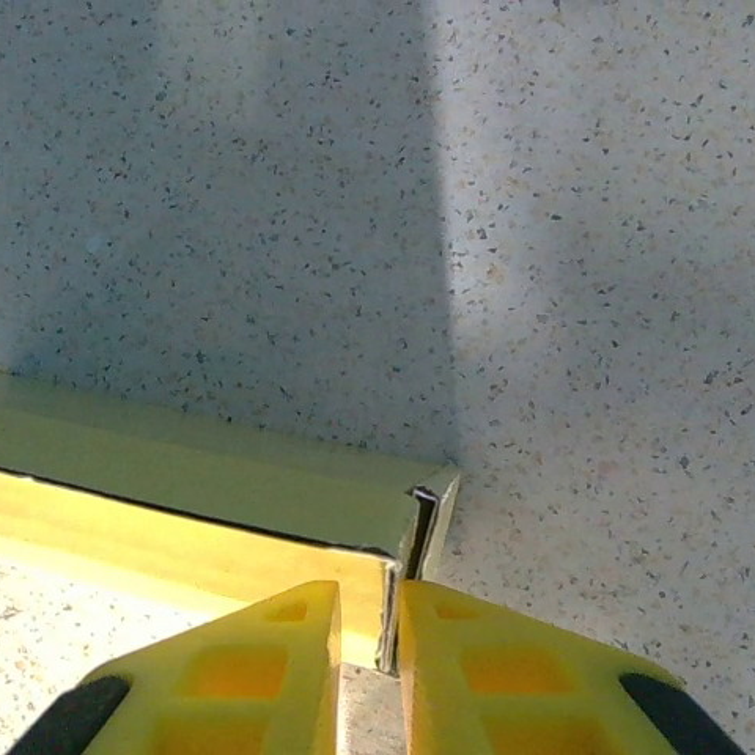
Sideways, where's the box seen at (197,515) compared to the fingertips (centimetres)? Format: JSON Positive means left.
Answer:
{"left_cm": 3.0}
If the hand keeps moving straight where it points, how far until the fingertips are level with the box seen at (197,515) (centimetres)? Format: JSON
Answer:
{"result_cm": 1.9}
